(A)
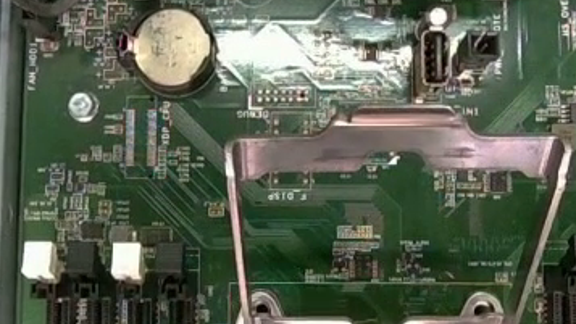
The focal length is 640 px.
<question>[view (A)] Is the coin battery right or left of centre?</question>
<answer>left</answer>
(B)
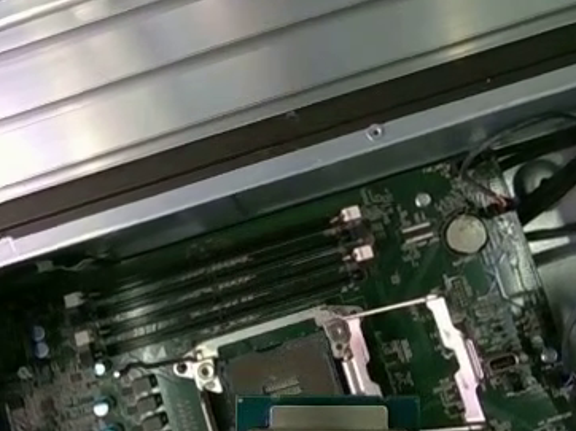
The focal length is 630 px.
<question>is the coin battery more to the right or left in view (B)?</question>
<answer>right</answer>
